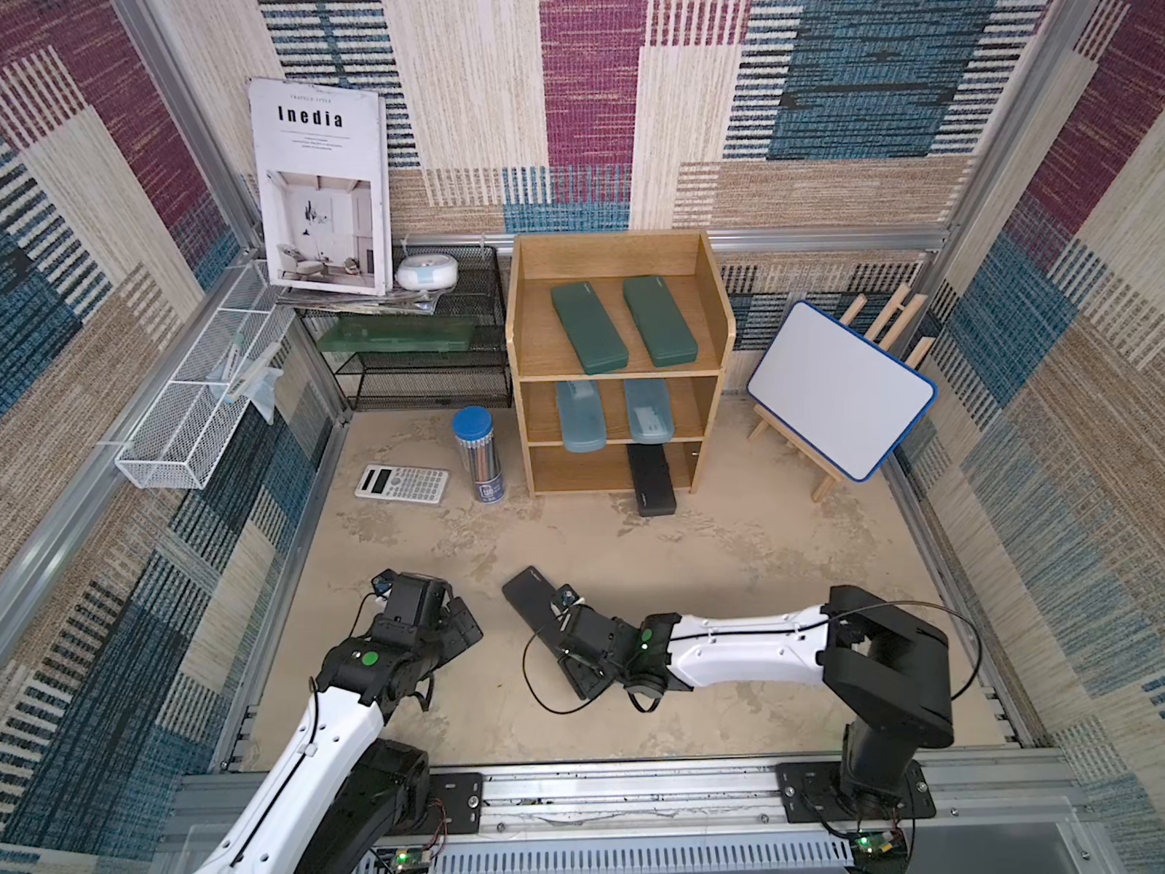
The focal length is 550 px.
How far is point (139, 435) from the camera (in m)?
0.67
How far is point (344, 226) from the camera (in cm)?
81.6
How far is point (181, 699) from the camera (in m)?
0.78
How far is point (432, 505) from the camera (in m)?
1.06
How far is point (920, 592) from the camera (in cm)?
94.8
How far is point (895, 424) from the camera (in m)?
0.91
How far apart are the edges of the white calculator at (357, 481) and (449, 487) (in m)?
0.18
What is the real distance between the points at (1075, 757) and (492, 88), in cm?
124.2
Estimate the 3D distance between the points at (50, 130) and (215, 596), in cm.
62.5
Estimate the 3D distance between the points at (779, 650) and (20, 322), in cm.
81.4
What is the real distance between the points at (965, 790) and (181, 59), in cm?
147.1
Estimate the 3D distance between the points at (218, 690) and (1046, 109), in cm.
149.5
